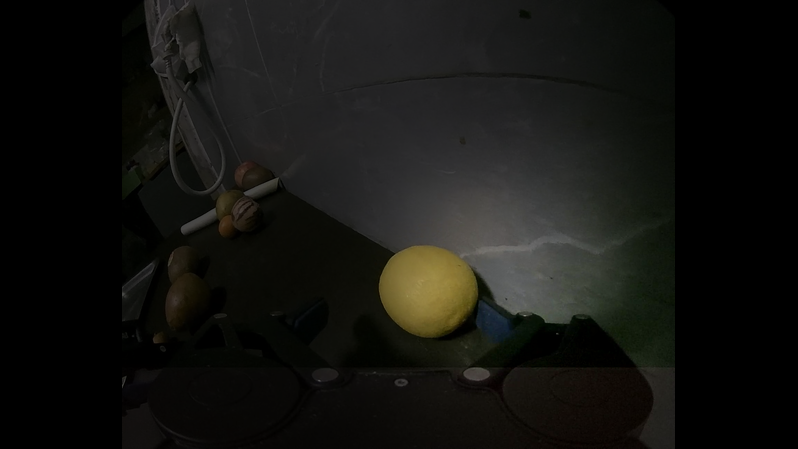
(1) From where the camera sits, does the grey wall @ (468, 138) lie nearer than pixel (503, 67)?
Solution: no
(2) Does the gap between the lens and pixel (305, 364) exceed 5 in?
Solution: no
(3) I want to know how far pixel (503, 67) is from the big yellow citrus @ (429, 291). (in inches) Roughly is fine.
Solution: From pixel (503, 67) to the big yellow citrus @ (429, 291) it is 4 in.
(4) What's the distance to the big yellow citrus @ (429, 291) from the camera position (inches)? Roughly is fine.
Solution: Seen from the camera, the big yellow citrus @ (429, 291) lies at a depth of 5 in.
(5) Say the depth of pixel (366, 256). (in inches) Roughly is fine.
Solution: Pixel (366, 256) sits 9 in from the camera.
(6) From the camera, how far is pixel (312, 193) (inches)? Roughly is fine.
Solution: Looking through the camera, pixel (312, 193) is about 12 in away.
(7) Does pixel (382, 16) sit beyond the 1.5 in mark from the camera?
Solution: yes
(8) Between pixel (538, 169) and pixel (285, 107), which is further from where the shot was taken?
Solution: Ranking pixel (285, 107) and pixel (538, 169) by depth, the farther comes out as pixel (285, 107).
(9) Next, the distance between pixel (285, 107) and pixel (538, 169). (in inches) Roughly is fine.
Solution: Pixel (285, 107) and pixel (538, 169) sit about 9 in from each other.
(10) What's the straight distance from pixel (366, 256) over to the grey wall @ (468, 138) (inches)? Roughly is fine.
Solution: Pixel (366, 256) and the grey wall @ (468, 138) are 6 in apart.
